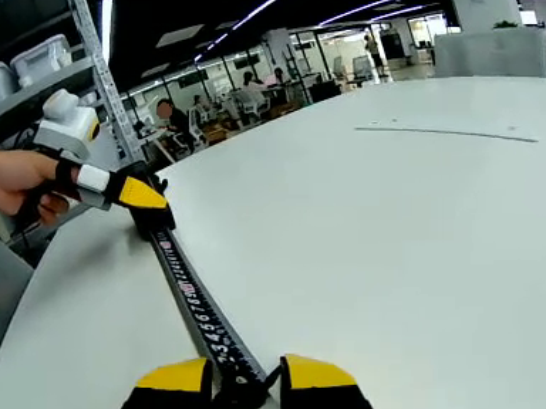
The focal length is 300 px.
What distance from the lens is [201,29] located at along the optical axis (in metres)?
4.898

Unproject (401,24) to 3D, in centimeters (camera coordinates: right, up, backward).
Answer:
(276.6, 376.5, -508.1)

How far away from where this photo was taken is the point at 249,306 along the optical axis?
6.80 inches

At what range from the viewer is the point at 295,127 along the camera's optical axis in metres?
0.665

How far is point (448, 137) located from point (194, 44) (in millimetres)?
6096

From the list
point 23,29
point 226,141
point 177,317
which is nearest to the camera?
point 177,317

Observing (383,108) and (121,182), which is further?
(383,108)

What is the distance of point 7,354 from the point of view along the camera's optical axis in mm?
177

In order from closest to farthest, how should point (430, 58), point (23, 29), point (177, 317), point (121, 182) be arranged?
point (177, 317) < point (121, 182) < point (23, 29) < point (430, 58)

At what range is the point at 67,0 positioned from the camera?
1.071 meters

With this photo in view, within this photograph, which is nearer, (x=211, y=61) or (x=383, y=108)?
(x=383, y=108)

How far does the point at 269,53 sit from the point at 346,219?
5975 mm

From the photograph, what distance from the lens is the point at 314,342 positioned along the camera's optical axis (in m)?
0.132

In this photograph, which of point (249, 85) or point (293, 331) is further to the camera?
point (249, 85)

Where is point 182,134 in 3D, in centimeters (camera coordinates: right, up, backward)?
(-135.0, 107.6, -432.2)

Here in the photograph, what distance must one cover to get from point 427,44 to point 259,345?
21.742 ft

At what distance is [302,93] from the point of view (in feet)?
16.698

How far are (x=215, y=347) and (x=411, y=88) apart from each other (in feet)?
2.713

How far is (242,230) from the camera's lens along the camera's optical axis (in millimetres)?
270

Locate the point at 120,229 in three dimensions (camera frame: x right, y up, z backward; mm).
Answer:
(-226, -36, -404)

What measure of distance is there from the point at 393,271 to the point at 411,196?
92 mm

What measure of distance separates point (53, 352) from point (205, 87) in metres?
5.953

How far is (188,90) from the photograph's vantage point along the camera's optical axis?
5464 mm
